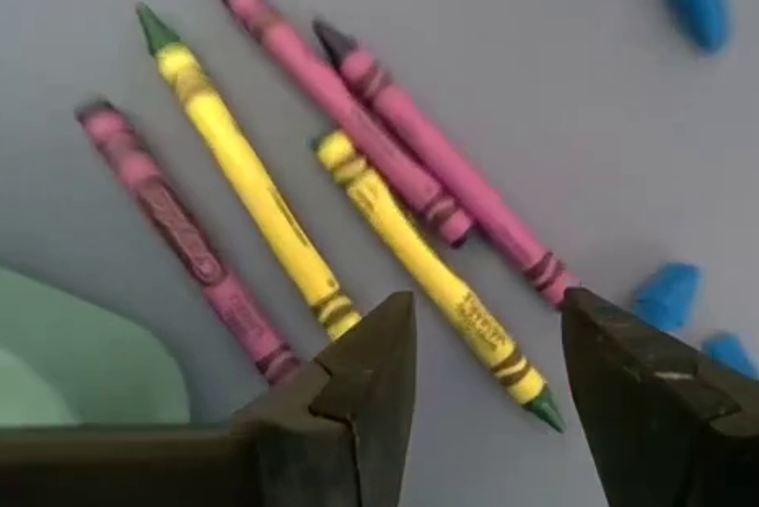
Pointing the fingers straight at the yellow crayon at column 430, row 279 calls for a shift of 12 mm to the left and 1 mm up.
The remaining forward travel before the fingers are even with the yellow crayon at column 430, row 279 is 16 mm.
